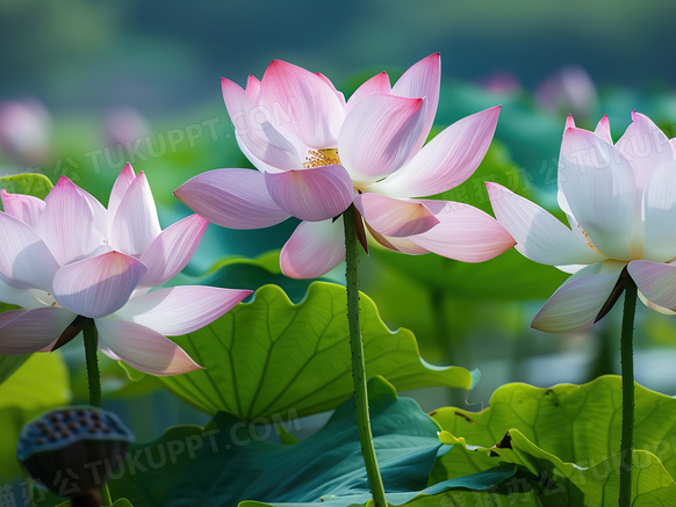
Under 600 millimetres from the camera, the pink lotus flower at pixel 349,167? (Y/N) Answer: N
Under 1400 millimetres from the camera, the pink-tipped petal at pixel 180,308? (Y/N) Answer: Y
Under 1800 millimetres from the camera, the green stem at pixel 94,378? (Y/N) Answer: Y
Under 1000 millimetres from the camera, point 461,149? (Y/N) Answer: Y
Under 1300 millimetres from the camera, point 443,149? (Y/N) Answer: Y
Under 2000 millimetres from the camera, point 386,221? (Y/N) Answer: Y
